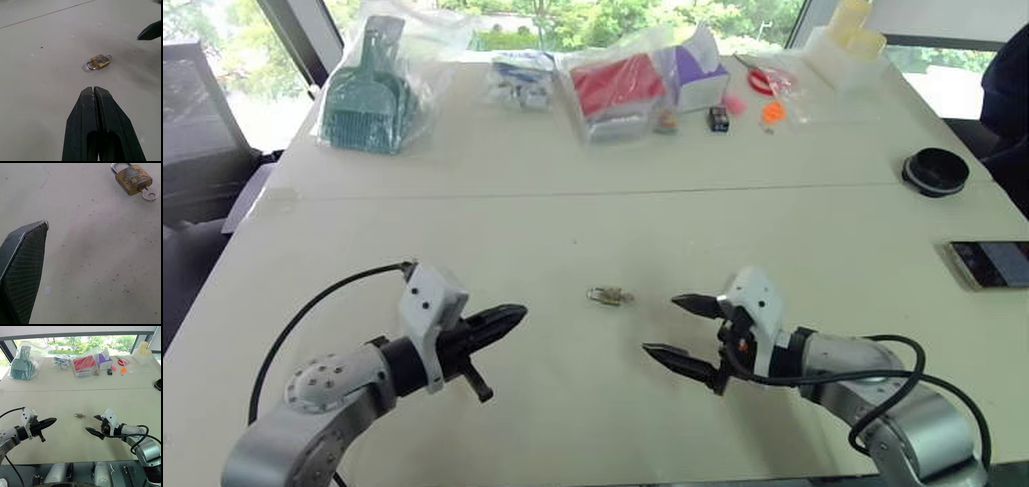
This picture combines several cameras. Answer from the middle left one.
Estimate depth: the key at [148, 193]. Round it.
About 0.16 meters.

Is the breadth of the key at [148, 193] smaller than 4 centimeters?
Yes

